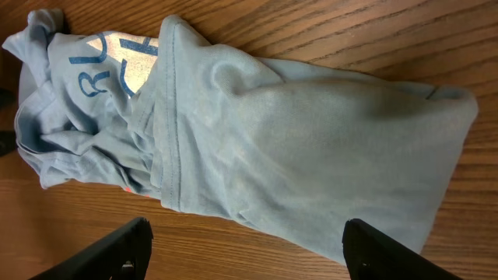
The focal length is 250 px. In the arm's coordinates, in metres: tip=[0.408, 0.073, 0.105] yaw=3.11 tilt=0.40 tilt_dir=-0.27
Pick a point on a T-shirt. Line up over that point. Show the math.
T-shirt: pixel (289, 147)
Going straight down, the gripper lands at: (298, 147)
Error right in the image ~ -0.006 m
Error up in the image ~ -0.001 m
Image right, in the arm's axes = (cos(yaw), sin(yaw)) = (cos(3.11), sin(3.11)) = (-1.000, 0.032)
Image up, in the arm's axes = (-sin(yaw), cos(yaw)) = (-0.032, -1.000)
Move = error right * image right + error up * image up = -0.006 * (-1.000, 0.032) + (-0.001) * (-0.032, -1.000) = (0.006, 0.001) m
Target = tip + move = (0.408, 0.073) + (0.006, 0.001) = (0.414, 0.074) m
Length of the move = sqrt(0.006**2 + 0.001**2) = 0.006 m
Lined up already (within 0.02 m)? 0.006 < 0.02, so yes
